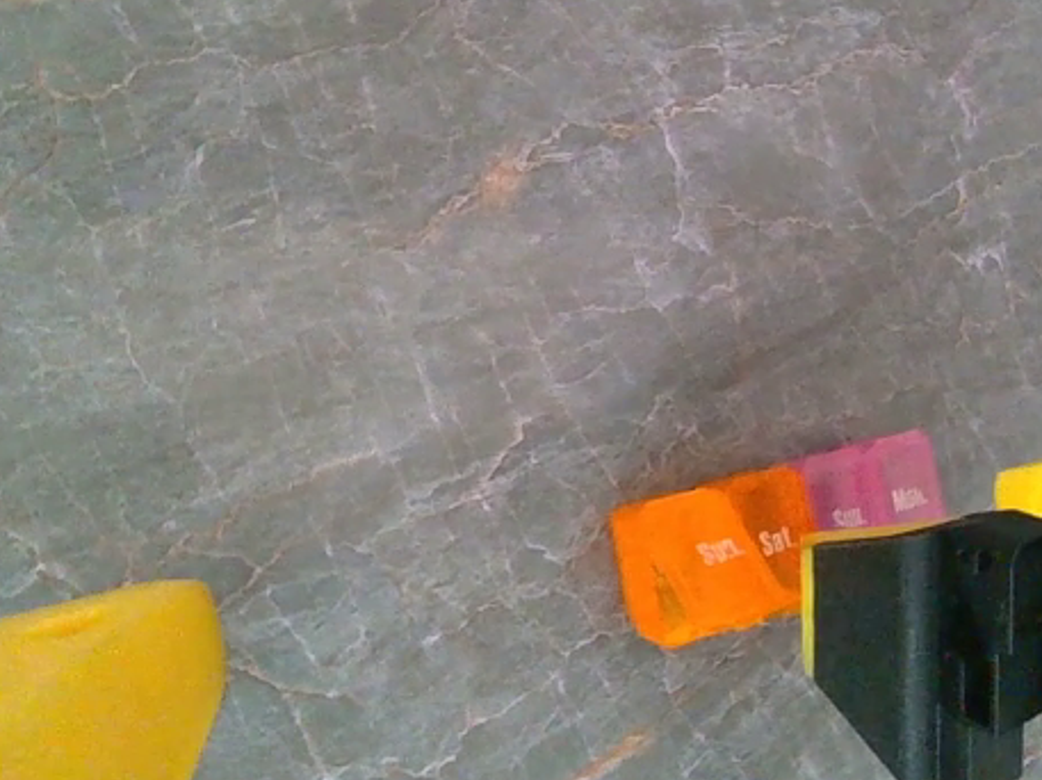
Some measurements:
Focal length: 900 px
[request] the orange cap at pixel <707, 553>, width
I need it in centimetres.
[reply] 3.9 cm
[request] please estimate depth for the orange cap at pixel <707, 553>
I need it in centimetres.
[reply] 25.1 cm
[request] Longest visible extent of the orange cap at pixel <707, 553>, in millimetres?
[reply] 57 mm
